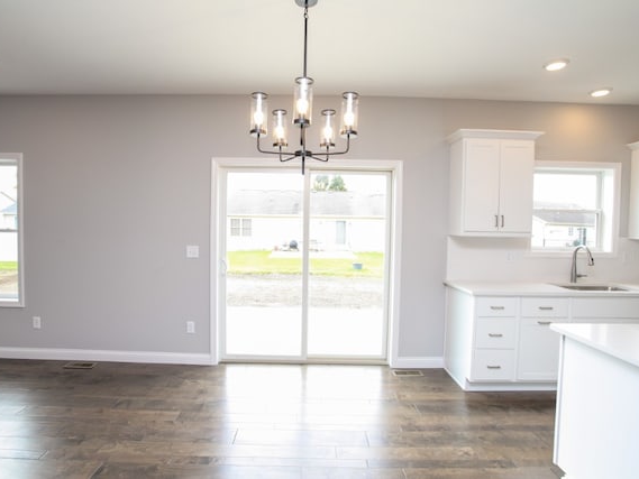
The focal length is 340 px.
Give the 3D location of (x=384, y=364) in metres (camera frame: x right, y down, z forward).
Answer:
(0.67, 1.30, 3.61)

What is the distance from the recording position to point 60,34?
2319 millimetres

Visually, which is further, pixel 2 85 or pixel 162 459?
pixel 2 85

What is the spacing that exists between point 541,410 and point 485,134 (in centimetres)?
236

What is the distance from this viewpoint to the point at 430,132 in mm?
3489

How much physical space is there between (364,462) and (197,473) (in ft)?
3.21

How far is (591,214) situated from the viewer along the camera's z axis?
374 centimetres

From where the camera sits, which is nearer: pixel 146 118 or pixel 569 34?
pixel 569 34

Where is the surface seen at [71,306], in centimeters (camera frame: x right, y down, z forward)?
(-256, 70, 346)

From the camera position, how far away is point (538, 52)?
258 centimetres

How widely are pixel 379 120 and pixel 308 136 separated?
0.72 meters

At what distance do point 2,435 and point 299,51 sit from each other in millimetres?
3365

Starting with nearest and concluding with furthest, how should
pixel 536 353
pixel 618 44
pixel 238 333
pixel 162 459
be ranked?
pixel 162 459 → pixel 618 44 → pixel 536 353 → pixel 238 333

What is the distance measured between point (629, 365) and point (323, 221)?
2514 millimetres

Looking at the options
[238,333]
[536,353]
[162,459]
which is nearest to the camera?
[162,459]

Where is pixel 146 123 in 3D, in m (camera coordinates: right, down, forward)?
(-1.74, -1.16, 3.41)

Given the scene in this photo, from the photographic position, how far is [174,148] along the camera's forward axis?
342 cm

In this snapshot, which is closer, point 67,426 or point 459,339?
point 67,426

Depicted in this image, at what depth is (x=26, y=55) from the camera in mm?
2610

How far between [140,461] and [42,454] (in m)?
0.64

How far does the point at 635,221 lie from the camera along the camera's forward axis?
359cm

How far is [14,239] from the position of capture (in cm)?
357

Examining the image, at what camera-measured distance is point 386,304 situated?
12.0 feet
